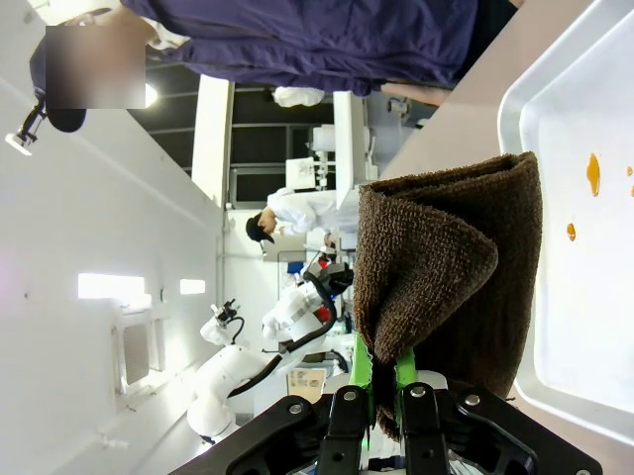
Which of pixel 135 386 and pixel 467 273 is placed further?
pixel 135 386

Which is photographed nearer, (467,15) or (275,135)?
(467,15)

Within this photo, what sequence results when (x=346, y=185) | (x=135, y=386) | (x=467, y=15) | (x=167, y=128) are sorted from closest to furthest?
(x=467, y=15) < (x=346, y=185) < (x=135, y=386) < (x=167, y=128)

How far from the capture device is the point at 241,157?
5.748 m

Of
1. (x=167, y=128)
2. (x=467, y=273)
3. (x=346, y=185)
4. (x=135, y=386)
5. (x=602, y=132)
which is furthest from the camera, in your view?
(x=167, y=128)

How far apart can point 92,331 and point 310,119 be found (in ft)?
15.582

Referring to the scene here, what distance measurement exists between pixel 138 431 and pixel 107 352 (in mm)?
789

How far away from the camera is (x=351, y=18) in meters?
0.489

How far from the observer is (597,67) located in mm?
221

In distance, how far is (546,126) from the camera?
0.319 metres

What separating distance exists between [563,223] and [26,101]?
7.220ft

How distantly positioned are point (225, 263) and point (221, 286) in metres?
0.380

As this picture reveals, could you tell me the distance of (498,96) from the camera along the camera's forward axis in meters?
0.410

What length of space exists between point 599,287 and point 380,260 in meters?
0.277

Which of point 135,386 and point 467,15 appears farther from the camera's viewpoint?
point 135,386

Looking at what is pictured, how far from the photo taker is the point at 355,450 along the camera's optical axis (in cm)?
7.8

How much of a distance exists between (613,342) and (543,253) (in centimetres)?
13.8

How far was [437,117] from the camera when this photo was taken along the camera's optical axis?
630 millimetres

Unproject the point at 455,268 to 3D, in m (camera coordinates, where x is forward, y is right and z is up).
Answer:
(0.102, 0.043, -0.006)

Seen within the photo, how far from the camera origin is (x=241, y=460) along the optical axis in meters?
0.078

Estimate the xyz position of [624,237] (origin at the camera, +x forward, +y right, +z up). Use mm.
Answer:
(219, 260, 9)

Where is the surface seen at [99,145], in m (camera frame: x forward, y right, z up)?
(2.182, -1.497, 0.726)

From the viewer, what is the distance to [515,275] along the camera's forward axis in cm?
11.5
